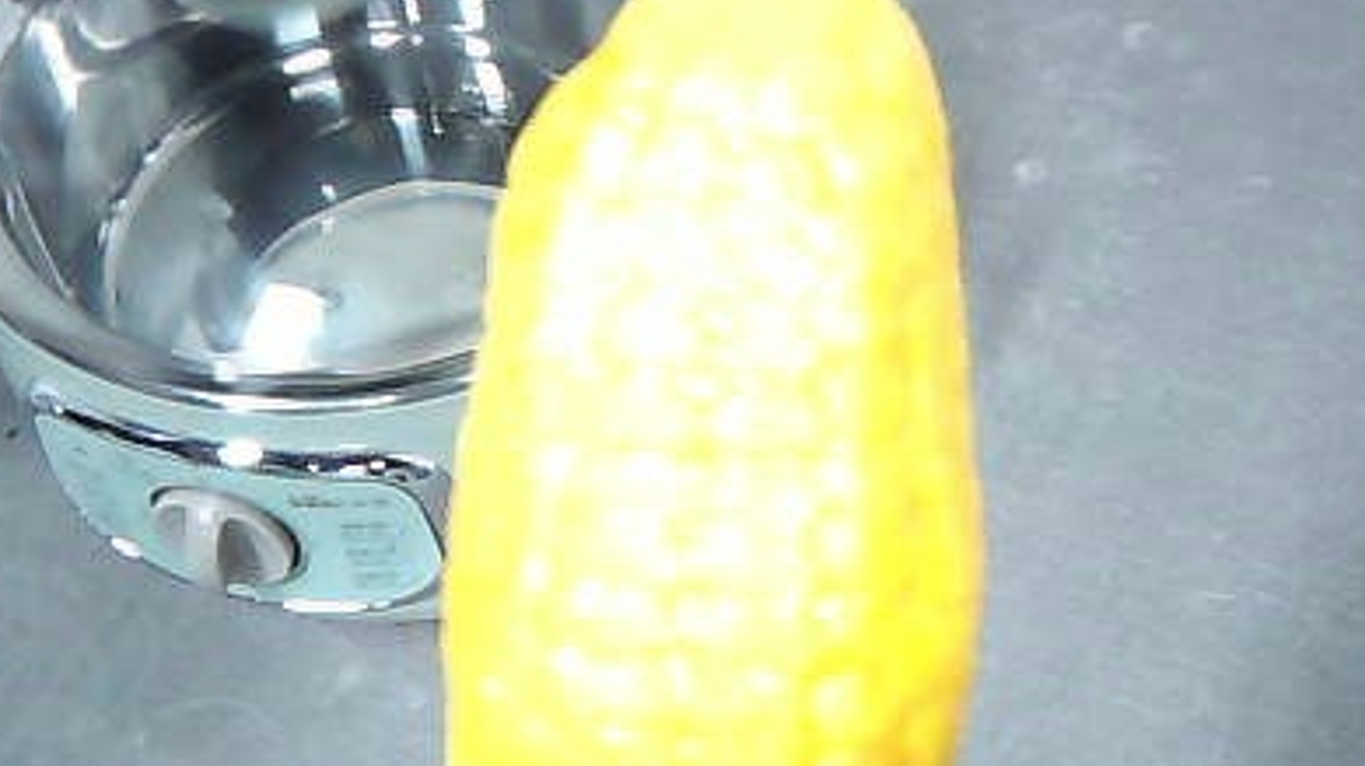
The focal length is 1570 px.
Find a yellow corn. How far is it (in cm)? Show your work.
Pixel: (708, 627)
Opposite edges: (445, 666), (969, 681)
Span in the image = √((969 - 445)² + (681 - 666)²) = 524 px
Real span ≈ 3.4 cm
Distance = focal length · real span / span in the image = 1570 · 3.4 / 524 = 10.2 cm
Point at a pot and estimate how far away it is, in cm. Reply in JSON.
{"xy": [222, 508], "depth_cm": 41.0}
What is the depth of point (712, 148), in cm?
9.7
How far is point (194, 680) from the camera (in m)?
0.50
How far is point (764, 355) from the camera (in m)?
0.10
